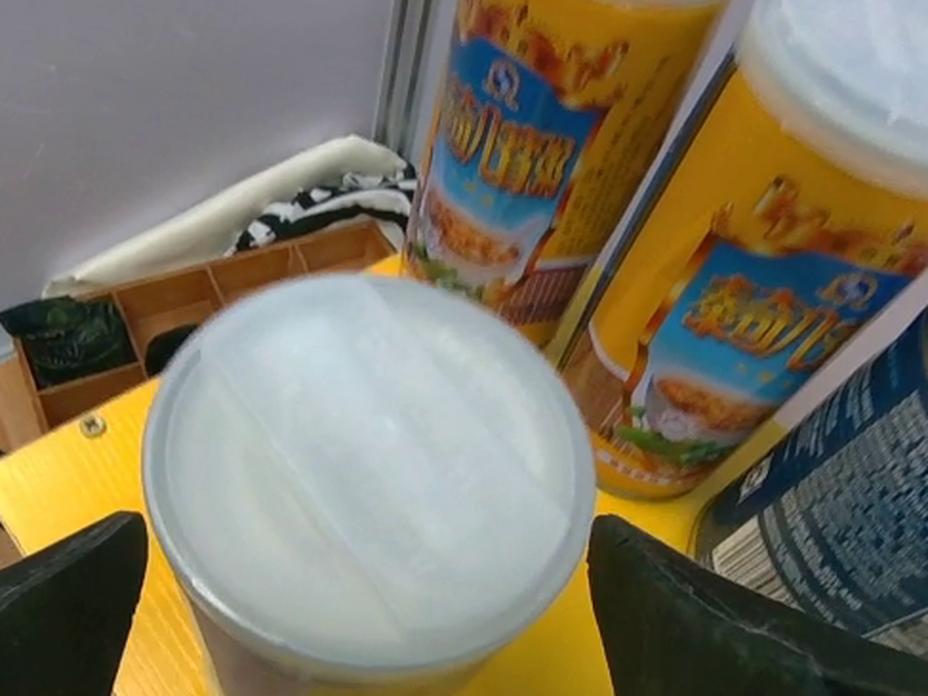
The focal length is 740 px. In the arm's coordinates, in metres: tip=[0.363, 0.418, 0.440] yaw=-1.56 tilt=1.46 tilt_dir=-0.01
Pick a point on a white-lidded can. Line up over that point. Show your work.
White-lidded can: at (364, 500)
Where the gripper would land: (364, 532)
Error right in the picture ~ -0.004 m
Error up in the picture ~ -0.017 m (as if seen from straight overhead; perspective puts the point's pixel above the landing spot)
Picture right, in the arm's axes = (cos(yaw), sin(yaw)) = (cos(-1.56), sin(-1.56)) = (0.011, -1.000)
Picture up, in the arm's axes = (-sin(yaw), cos(yaw)) = (1.000, 0.011)
Move = error right * picture right + error up * picture up = -0.004 * (0.011, -1.000) + (-0.017) * (1.000, 0.011) = (-0.017, 0.004) m
New position = tip + move = (0.363, 0.418) + (-0.017, 0.004) = (0.346, 0.422) m
Distance to move = sqrt((-0.017)**2 + 0.004**2) = 0.017 m
Lined up to begin with (within 0.02 m)? 0.017 < 0.02, so yes
